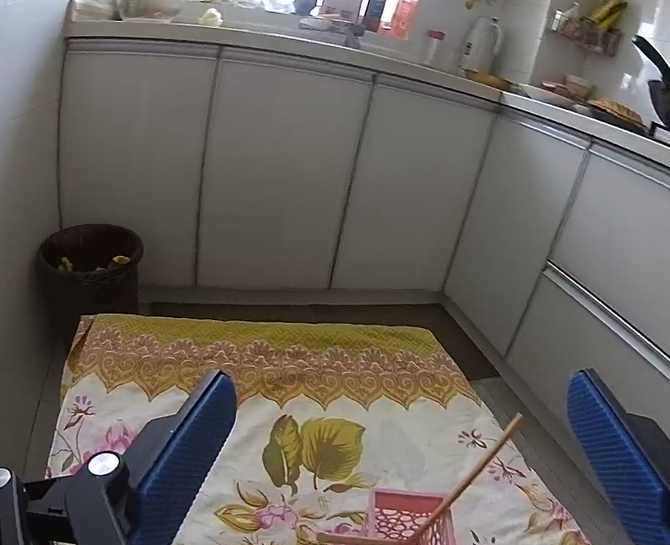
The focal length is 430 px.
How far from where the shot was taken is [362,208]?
1211 mm

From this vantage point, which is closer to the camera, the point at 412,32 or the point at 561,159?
the point at 561,159

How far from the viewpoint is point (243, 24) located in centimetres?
132.6

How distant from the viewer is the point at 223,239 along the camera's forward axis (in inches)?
45.00

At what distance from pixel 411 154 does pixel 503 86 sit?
0.531 m

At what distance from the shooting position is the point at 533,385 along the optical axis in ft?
3.324

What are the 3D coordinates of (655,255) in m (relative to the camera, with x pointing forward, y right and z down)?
(0.676, 0.625, -0.029)

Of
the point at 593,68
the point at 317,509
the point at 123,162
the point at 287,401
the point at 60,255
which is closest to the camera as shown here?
the point at 317,509

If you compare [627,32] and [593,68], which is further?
[593,68]

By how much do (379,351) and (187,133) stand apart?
696 mm

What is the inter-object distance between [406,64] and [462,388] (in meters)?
0.814

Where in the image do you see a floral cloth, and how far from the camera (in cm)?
[293, 396], 58.4 cm

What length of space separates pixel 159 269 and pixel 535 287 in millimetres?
1011

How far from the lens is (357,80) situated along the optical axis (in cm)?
101.7

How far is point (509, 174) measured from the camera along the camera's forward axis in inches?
43.95

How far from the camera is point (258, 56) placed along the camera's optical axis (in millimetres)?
925

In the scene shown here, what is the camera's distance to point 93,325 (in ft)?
1.965

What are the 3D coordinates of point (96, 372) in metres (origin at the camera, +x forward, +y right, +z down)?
(0.521, -0.337, 0.138)

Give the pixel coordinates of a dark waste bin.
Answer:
(92, 271)
